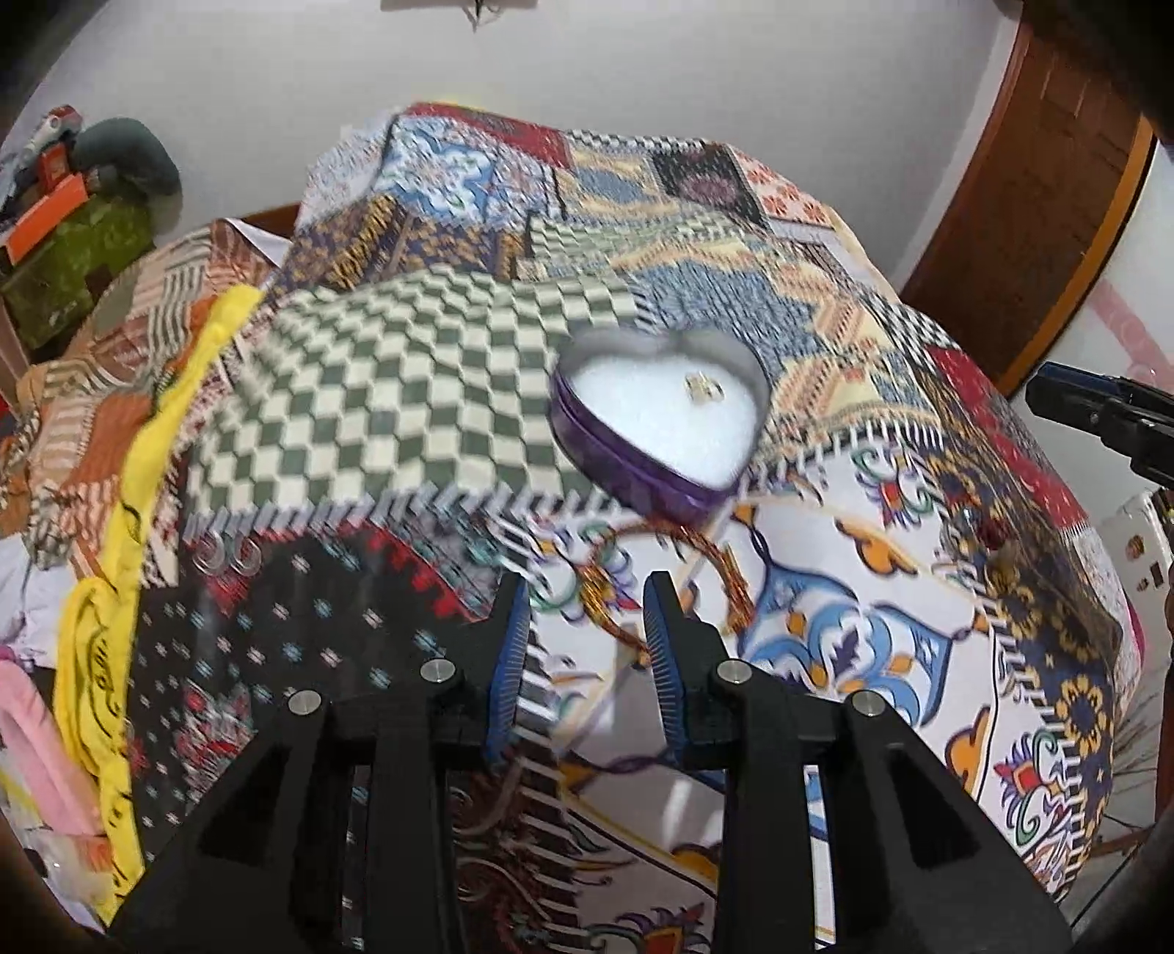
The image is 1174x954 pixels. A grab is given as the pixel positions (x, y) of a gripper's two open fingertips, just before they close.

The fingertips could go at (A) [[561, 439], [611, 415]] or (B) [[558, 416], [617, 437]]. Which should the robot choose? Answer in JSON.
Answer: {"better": "A", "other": "too_narrow"}

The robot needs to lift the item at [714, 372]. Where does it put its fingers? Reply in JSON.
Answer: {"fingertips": [[559, 431], [594, 401]]}

